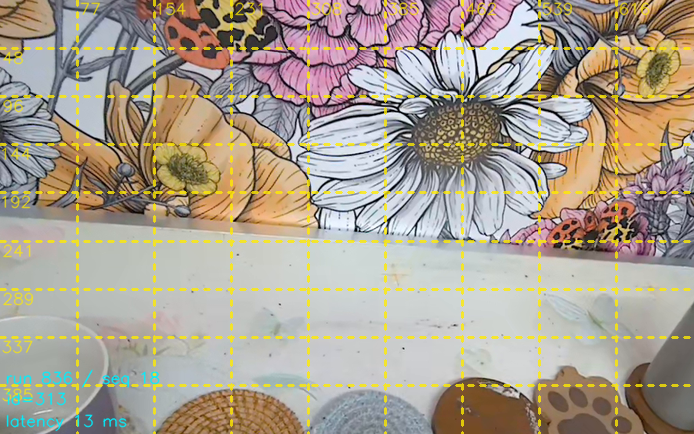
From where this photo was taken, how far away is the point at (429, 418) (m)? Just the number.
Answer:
0.455
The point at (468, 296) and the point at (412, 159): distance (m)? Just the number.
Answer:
0.164
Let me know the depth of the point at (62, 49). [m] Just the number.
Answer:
0.557
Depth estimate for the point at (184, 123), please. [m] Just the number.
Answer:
0.599
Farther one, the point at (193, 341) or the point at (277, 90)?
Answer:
point at (277, 90)
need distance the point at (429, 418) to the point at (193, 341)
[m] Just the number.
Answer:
0.213
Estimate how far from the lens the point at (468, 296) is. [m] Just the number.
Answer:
0.596
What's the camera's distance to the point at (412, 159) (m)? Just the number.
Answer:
0.637
